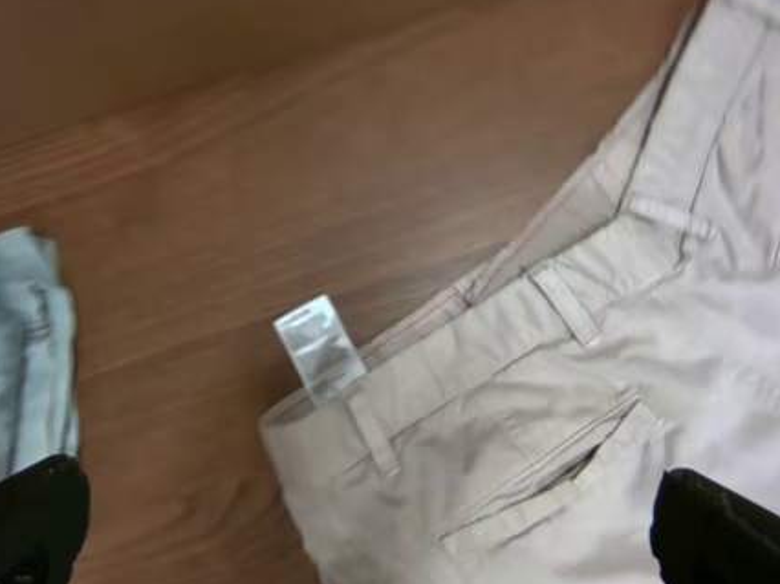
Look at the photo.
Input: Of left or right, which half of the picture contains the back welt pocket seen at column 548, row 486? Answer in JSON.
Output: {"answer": "right"}
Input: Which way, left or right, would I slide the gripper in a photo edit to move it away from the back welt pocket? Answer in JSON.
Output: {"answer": "left"}
